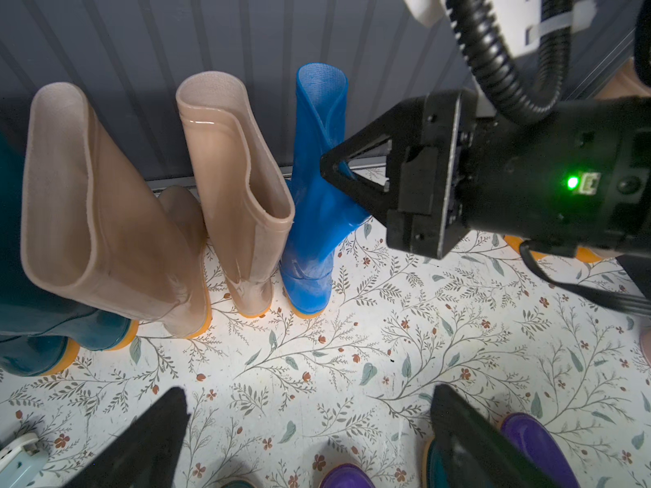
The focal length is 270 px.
The separation between the fingertips and the beige boot @ (254, 229) measures 12.7 cm.
Centering the claw on the bright blue rubber rain boot @ (330, 216) means moving it 1.8 cm to the right and 0.9 cm up.
The fingertips would draw even with the bright blue rubber rain boot @ (330, 216) after a forward move of 13.7 cm.
